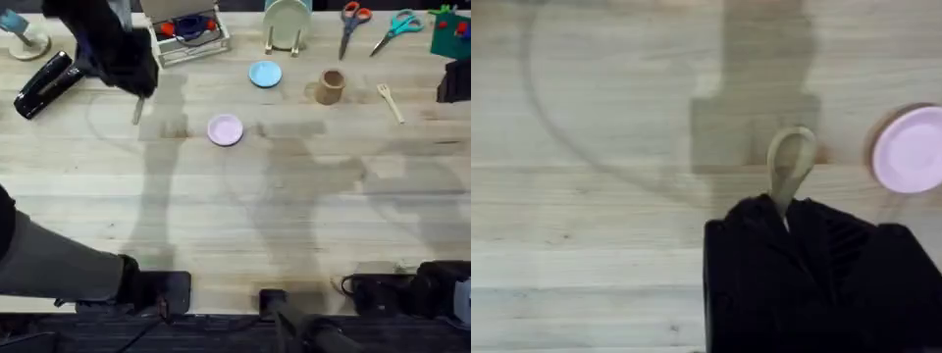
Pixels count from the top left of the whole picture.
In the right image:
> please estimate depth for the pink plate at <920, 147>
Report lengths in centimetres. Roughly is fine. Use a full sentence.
Relative to the camera, the pink plate at <920, 147> sits at a depth of 32 cm.
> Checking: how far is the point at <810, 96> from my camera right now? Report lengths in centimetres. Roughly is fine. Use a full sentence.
The point at <810, 96> lies at roughly 30 cm from the camera.
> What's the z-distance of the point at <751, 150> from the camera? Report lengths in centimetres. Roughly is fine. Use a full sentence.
From the lens, the point at <751, 150> is about 32 cm away.
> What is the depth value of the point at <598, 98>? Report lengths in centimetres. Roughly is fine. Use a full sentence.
The photo places the point at <598, 98> at a depth of 30 cm.
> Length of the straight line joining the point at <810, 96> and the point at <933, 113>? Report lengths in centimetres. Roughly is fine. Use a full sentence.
The point at <933, 113> lies at a distance from the point at <810, 96> of about 10 cm.
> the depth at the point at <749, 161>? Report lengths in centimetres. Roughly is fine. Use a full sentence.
Seen from the camera, the point at <749, 161> lies at a depth of 33 cm.
